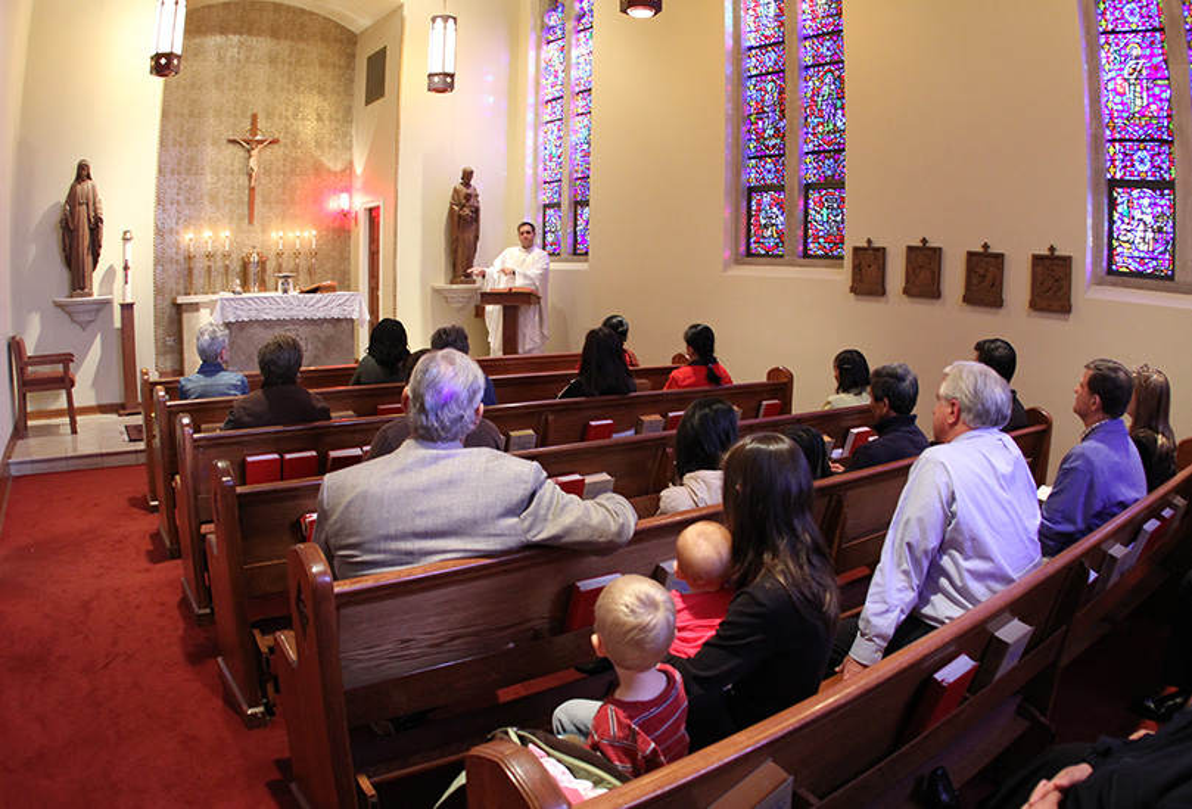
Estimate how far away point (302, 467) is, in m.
3.812
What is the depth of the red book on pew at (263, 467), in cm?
369.3
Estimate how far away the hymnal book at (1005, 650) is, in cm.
208.0
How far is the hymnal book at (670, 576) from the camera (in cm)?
250.4
